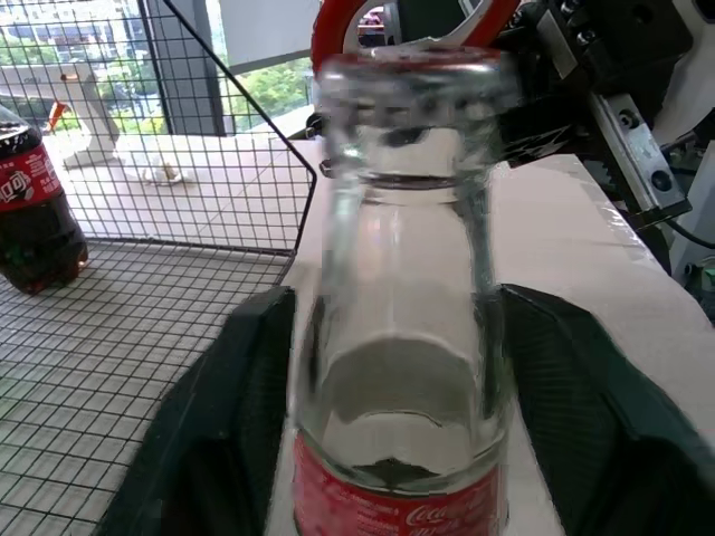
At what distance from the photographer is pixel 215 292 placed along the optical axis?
320 millimetres

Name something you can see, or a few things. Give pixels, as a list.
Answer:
- cap (408,63)

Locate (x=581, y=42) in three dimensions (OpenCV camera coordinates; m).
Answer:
(0.061, -0.062, 0.119)

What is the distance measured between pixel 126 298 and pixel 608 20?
0.323m

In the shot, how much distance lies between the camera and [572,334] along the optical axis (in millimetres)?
74

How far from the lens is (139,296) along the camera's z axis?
0.322 m

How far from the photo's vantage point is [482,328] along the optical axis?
0.260 ft

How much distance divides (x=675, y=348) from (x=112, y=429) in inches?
12.22

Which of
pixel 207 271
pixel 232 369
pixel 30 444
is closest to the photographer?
pixel 232 369

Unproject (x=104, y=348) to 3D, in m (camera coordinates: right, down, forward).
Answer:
(-0.158, 0.049, 0.274)

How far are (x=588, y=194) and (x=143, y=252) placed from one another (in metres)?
0.418

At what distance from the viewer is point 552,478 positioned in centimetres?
8.1

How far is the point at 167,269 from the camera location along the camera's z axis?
35.1 cm

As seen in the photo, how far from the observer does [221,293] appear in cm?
32.0

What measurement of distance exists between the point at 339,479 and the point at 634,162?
111mm

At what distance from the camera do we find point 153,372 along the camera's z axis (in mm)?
253

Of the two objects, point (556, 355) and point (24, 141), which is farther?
point (24, 141)

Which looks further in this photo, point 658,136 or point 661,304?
point 661,304
